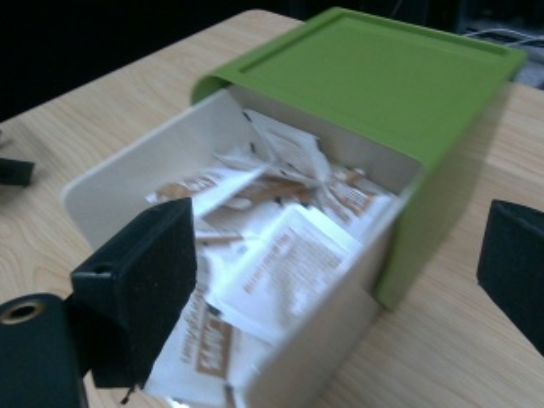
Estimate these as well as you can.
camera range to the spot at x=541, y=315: 7.2 centimeters
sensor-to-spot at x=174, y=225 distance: 8.4 centimeters
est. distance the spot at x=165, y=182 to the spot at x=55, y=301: 16.8 centimeters
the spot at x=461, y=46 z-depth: 21.8 centimeters
